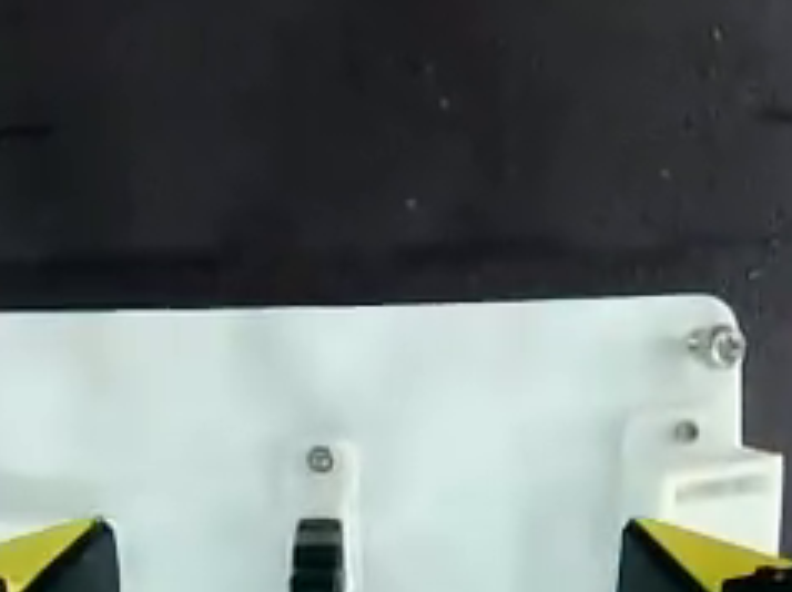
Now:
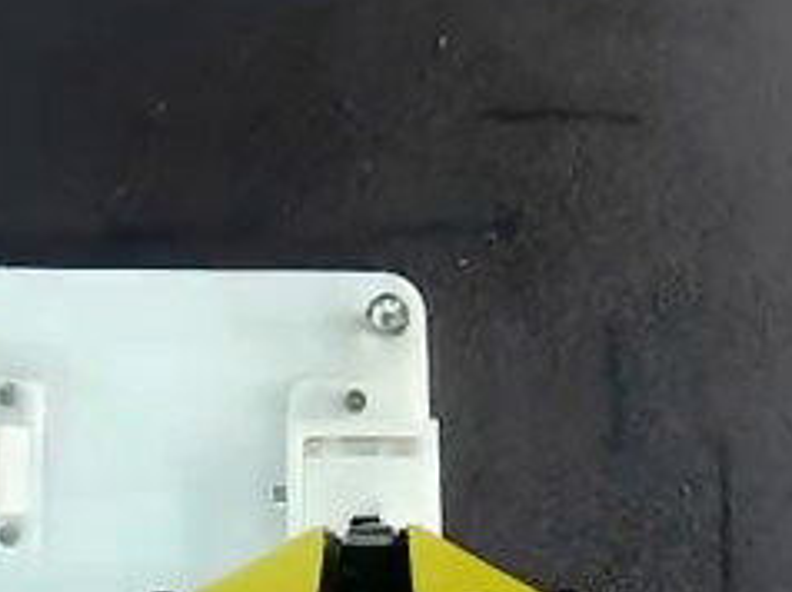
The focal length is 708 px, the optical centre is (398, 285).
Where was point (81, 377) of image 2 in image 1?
[395, 428]
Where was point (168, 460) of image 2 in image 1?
[497, 507]
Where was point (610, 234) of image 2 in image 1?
out of view
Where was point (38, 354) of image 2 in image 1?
[339, 406]
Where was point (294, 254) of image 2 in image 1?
[603, 273]
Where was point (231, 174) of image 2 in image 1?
[529, 185]
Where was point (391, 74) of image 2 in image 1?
[673, 72]
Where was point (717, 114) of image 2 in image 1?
out of view
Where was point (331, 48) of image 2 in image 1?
[611, 40]
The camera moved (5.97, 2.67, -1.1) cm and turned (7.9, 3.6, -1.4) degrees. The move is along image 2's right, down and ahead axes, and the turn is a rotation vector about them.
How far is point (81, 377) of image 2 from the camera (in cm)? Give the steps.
Match in image 1: (395, 428)
Lens distortion: too large to triangulate
Depth by eye: about 14.4 cm
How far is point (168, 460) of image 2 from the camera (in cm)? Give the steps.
Match in image 1: (497, 507)
Lens distortion: too large to triangulate
Depth by eye: about 14.3 cm
